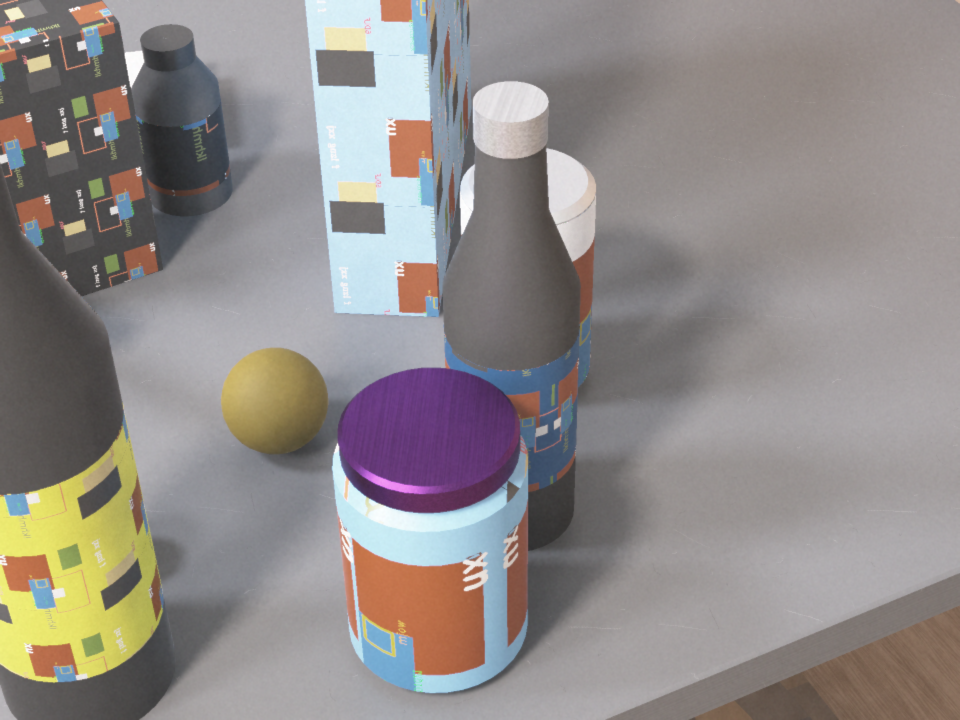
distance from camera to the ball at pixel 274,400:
811 millimetres
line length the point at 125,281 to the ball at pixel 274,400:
187 millimetres
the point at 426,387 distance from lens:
692 millimetres
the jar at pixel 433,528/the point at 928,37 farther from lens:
the point at 928,37
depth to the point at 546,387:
730 millimetres
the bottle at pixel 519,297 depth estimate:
698 millimetres
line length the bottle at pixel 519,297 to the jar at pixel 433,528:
106 millimetres
